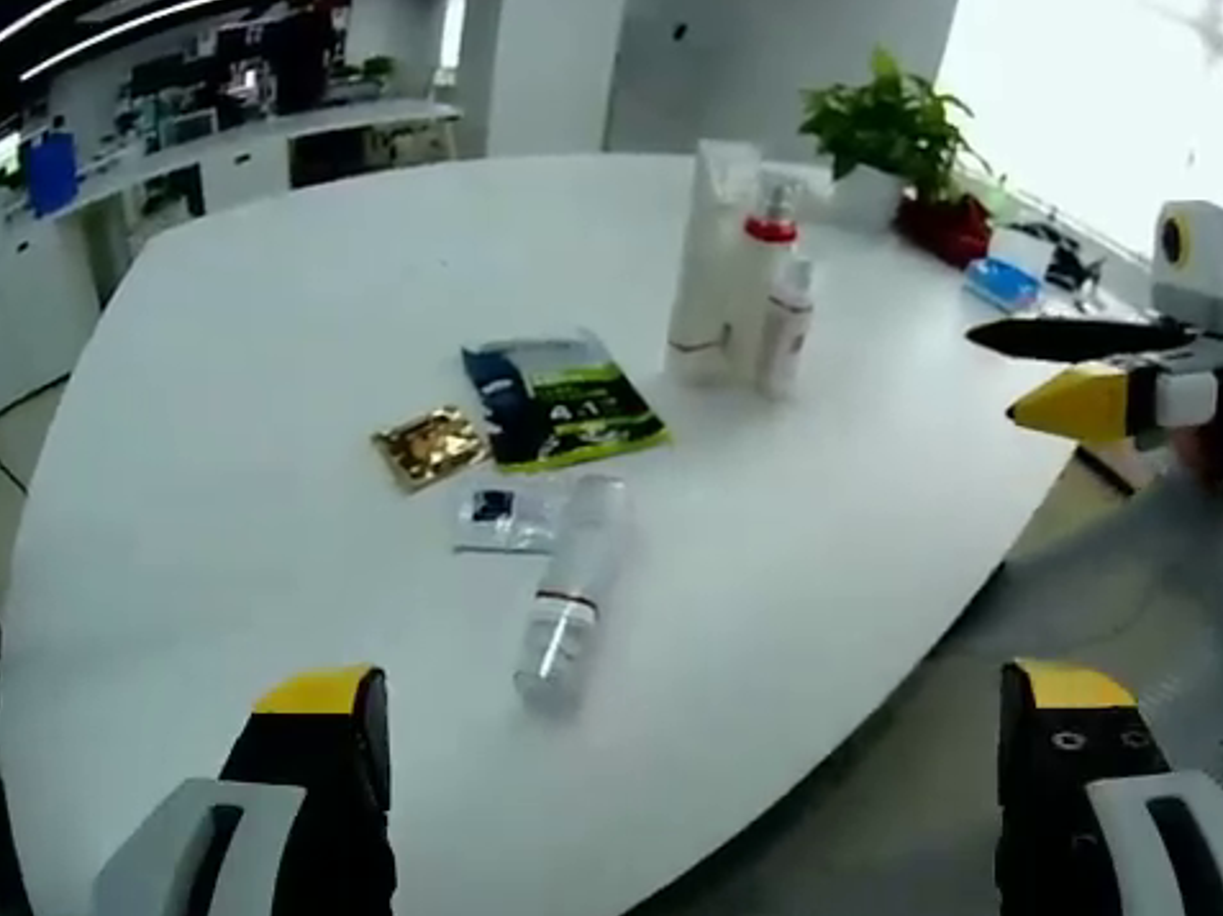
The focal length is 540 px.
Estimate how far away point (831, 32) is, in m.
2.038
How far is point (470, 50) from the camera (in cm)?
214.8
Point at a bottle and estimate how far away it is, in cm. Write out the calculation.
Position in the image: (578, 581)
Endpoints: (542, 582), (603, 601)
Apparent size = √((603 - 542)² + (601 - 582)²) = 64 px
Actual size ≈ 2.8 cm
Distance from the camera = focal length × actual size / apparent size = 540 × 2.8 / 64 = 23.6 cm
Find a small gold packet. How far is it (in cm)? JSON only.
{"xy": [439, 440], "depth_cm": 32.8}
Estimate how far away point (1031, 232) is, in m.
1.155
